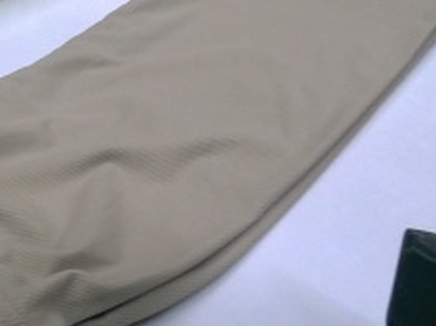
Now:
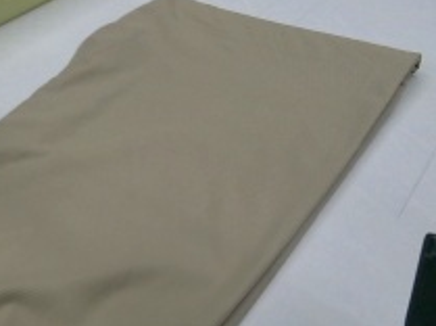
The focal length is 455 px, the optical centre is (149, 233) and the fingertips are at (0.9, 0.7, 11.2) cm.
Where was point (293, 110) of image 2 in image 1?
[347, 33]
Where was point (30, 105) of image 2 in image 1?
[104, 25]
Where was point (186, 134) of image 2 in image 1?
[250, 50]
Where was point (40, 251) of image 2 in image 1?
[130, 127]
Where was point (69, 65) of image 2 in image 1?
out of view
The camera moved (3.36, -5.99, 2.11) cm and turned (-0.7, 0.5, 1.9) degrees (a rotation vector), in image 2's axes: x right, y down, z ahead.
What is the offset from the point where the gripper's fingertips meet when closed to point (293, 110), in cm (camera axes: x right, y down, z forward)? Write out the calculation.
Same point in image 1: (347, 33)
Lens distortion: small
Corrected for the turn = (347, 33) rotated by (0.7, -0.5, -1.9) degrees = (337, 21)
Shift in y = 21 − 110 = -89 px
Pixels from centre = 21 − 233 = -212 px
Depth = (focal length × move down − pixels from centre × move ahead) ÷ shift = (455 × (-5.99) − (-212) × 2.11) ÷ (-89) = (-2725.45 − (-447.32)) ÷ (-89) = -2278.13 ÷ (-89) = 25.6 cm
Right of the camera = (x − centre x) × depth ÷ focal length = (293 − 149) × 25.6 ÷ 455 = 8.1 cm
Down from the camera = (y − centre y) × depth ÷ focal length = (110 − 233) × 25.6 ÷ 455 = -6.9 cm
Offset = (right, down, depth) − fingertips = (8.1, -6.9, 25.6) − (0.9, 0.7, 11.2) = (7.2, -7.6, 14.4) cm
Is that point where the fingertips would close? no
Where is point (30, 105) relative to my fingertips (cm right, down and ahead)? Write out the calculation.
Same point in image 1: (104, 25)
Lens distortion: small
Corrected for the turn = (104, 25) rotated by (0.7, -0.5, -1.9) degrees = (93, 20)
Shift in y = 20 − 105 = -85 px
Pixels from centre = 20 − 233 = -213 px
Depth = (focal length × move down − pixels from centre × move ahead) ÷ shift = (455 × (-5.99) − (-213) × 2.11) ÷ (-85) = (-2725.45 − (-449.43)) ÷ (-85) = -2276.02 ÷ (-85) = 26.8 cm
Right of the camera = (x − centre x) × depth ÷ focal length = (30 − 149) × 26.8 ÷ 455 = -7.0 cm
Down from the camera = (y − centre y) × depth ÷ focal length = (105 − 233) × 26.8 ÷ 455 = -7.5 cm
Offset = (right, down, depth) − fingertips = (-7.0, -7.5, 26.8) − (0.9, 0.7, 11.2) = (-7.9, -8.2, 15.6) cm
Is that point where the fingertips would close? no
